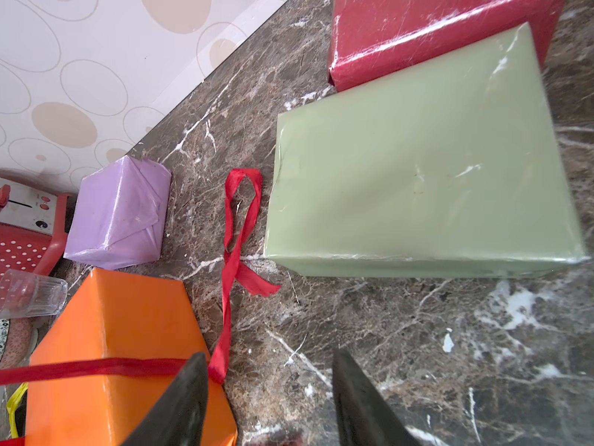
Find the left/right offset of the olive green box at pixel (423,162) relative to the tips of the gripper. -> 9 centimeters to the right.
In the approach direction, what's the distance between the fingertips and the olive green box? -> Around 9 centimeters.
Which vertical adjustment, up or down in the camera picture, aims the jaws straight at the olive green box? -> Up.
